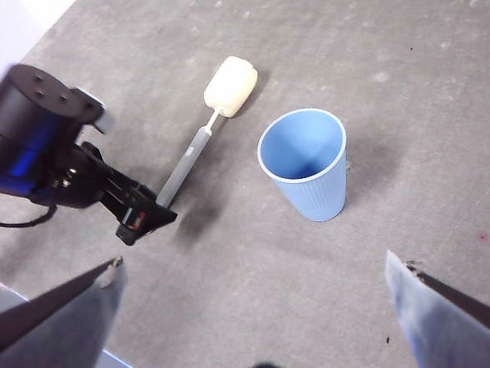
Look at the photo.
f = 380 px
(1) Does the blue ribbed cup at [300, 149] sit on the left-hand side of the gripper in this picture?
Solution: No.
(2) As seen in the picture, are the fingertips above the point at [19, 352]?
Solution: Yes.
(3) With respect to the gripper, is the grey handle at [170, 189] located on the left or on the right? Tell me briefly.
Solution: Pretty sure it's left.
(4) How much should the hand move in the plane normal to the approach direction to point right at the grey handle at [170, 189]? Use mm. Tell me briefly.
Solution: Move 116 millimetres to the left and 101 millimetres down.
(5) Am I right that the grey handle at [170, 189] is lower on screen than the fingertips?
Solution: No.
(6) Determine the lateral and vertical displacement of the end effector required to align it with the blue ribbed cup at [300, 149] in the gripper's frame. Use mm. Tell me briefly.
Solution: It's 44 millimetres to the right and 28 millimetres down.
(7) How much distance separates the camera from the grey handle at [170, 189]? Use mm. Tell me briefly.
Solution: Around 496 millimetres.
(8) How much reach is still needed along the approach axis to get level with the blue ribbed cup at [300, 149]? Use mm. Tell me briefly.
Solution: I'd say 277 millimetres.
